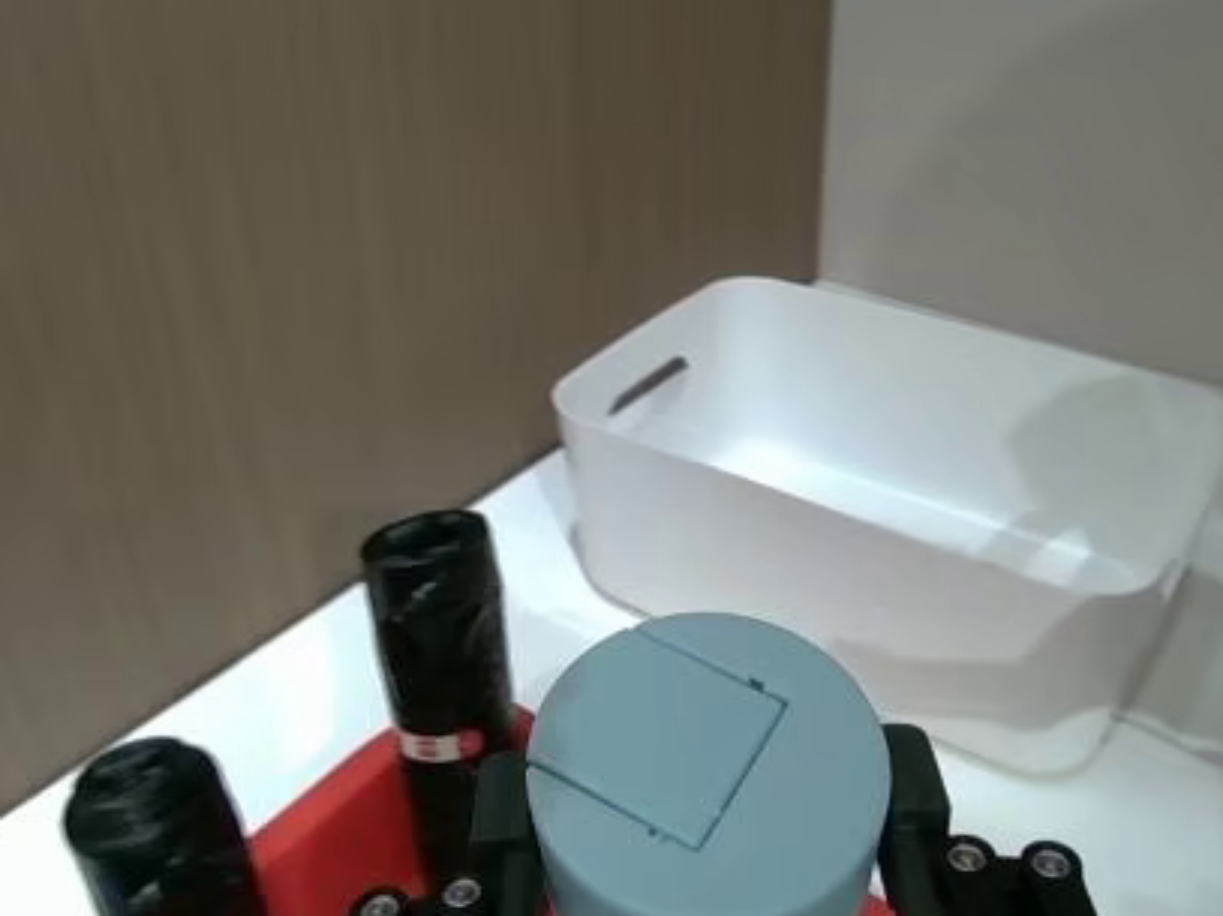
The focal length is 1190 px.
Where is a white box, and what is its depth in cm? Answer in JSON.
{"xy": [957, 503], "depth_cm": 69.4}
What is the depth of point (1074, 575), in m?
0.64
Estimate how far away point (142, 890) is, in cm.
31.4
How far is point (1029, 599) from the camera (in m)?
0.47
